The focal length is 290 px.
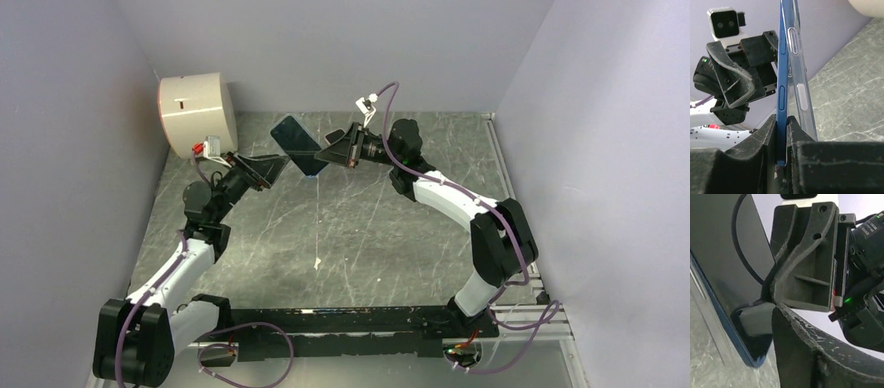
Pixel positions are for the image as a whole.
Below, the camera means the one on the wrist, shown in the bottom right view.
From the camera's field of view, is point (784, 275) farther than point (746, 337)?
Yes

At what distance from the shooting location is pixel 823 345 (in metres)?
0.09

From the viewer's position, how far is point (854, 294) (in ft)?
1.22

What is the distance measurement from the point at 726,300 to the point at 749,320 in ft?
0.10

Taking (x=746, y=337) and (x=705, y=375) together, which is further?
(x=705, y=375)

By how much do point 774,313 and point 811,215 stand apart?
160mm

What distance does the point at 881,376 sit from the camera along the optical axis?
0.06 metres

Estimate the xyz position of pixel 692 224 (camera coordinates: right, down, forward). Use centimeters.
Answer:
(-4.4, -3.2, 13.2)

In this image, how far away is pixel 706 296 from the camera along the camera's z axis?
151 mm

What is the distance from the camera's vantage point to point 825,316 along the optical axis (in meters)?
0.86

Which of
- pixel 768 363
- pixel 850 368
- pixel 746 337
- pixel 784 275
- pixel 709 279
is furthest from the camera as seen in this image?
pixel 768 363

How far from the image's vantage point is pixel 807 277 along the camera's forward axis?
0.25 meters

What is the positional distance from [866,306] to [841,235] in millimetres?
119

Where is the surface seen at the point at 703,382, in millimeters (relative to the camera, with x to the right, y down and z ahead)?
(-157, 172, 541)

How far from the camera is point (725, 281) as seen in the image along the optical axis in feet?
0.54

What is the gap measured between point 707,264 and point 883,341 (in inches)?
12.03

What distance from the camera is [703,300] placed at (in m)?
0.15
